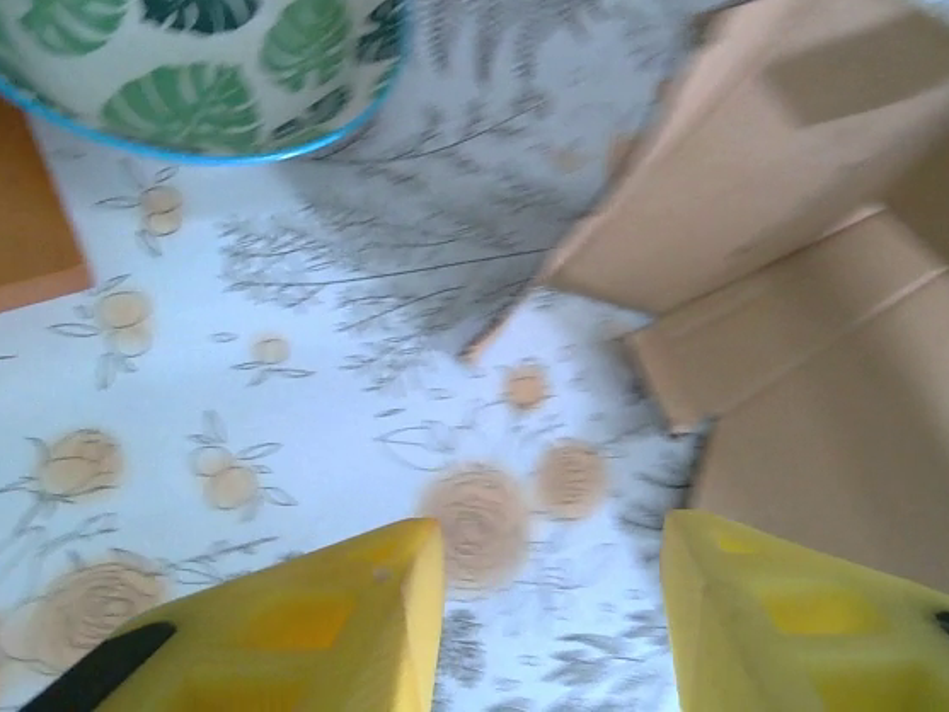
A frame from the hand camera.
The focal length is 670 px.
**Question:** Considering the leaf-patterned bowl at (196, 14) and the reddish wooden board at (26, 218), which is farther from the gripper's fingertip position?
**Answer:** leaf-patterned bowl

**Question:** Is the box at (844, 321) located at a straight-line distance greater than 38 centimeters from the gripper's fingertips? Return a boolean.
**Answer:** False

